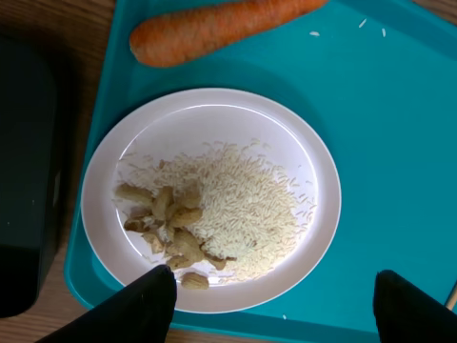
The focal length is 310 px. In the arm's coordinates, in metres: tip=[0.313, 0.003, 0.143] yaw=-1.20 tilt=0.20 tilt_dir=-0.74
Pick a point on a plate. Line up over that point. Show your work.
Plate: pixel (195, 119)
Spot straight below the gripper: (240, 149)
Error right in the image ≈ -0.030 m
Error up in the image ≈ 0.022 m
Image right, in the arm's axes = (cos(yaw), sin(yaw)) = (cos(-1.20), sin(-1.20)) = (0.362, -0.932)
Image up, in the arm's axes = (-sin(yaw), cos(yaw)) = (0.932, 0.362)
Move = error right × image right + error up × image up = -0.030 × (0.362, -0.932) + 0.022 × (0.932, 0.362) = (0.010, 0.036) m
Goal = tip + move = (0.313, 0.003) + (0.010, 0.036) = (0.323, 0.039) m
Distance to move = √(0.010² + 0.036²) = 0.037 m
Lined up before the move (within 0.02 m)? 0.037 ≥ 0.02, so no
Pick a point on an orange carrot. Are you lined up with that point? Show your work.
Orange carrot: pixel (176, 37)
Spot straight below the gripper: (240, 149)
Error right in the image ≈ -0.035 m
Error up in the image ≈ 0.074 m
Image right, in the arm's axes = (cos(yaw), sin(yaw)) = (cos(-1.20), sin(-1.20)) = (0.362, -0.932)
Image up, in the arm's axes = (-sin(yaw), cos(yaw)) = (0.932, 0.362)
Move = error right × image right + error up × image up = -0.035 × (0.362, -0.932) + 0.074 × (0.932, 0.362) = (0.056, 0.059) m
Goal = tip + move = (0.313, 0.003) + (0.056, 0.059) = (0.369, 0.062) m
Distance to move = √(0.056² + 0.059²) = 0.081 m
Lined up (within 0.02 m)? 0.081 ≥ 0.02, so no
